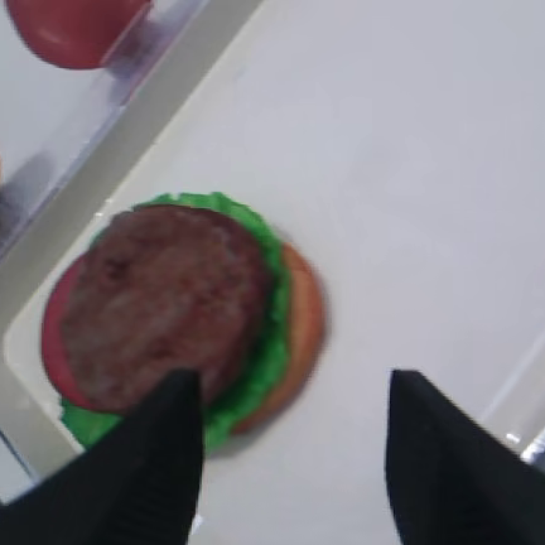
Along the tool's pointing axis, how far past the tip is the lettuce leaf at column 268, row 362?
4.4 inches
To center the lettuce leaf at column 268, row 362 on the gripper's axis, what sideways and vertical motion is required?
left by 0.4 inches, down by 2.1 inches
